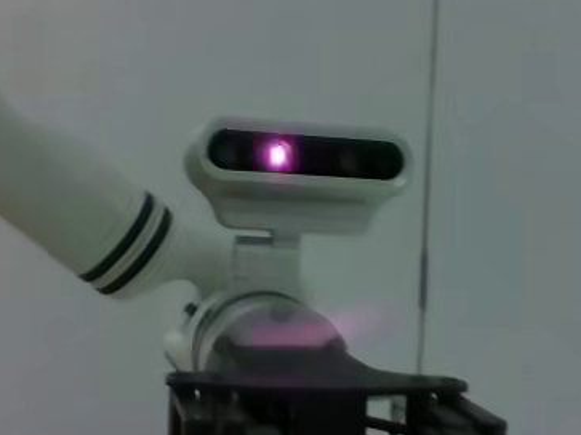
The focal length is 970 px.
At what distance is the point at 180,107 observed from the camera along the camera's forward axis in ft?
2.317

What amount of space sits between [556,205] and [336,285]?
169mm

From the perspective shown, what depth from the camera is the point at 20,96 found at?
717 millimetres

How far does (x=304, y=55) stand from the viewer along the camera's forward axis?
2.270 ft

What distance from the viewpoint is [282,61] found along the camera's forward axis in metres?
0.693

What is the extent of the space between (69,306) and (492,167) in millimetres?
326

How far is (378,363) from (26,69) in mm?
336

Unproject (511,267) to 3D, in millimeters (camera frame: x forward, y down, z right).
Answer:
(696, 36, 160)

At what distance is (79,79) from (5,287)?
0.163m

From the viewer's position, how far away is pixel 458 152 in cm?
69.9

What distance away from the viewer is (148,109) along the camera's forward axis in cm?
70.9

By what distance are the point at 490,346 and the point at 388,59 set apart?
0.222 m

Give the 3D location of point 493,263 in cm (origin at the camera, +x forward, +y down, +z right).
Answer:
(69.8, 3.3, 14.7)

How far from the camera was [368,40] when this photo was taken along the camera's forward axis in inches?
27.23

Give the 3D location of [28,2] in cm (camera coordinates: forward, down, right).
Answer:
(71.0, -15.2, -18.6)

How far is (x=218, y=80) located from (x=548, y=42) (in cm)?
23.2

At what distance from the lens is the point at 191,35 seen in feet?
2.283

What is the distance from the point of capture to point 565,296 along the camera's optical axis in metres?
0.695
